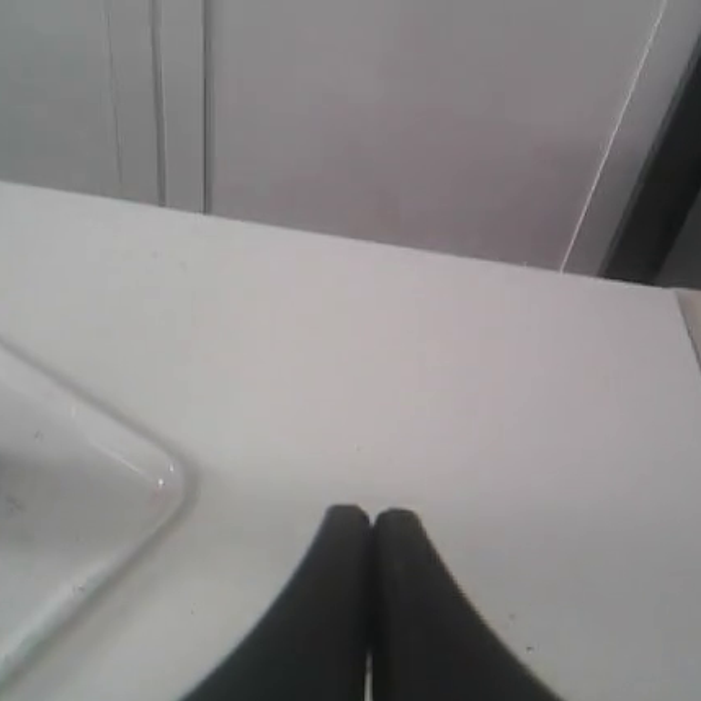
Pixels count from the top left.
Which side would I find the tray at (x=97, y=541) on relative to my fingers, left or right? Hmm, left.
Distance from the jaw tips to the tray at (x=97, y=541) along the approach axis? Approximately 0.287 m.
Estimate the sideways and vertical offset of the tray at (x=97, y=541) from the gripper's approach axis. It's 0.149 m to the left and 0.181 m down in the gripper's frame.
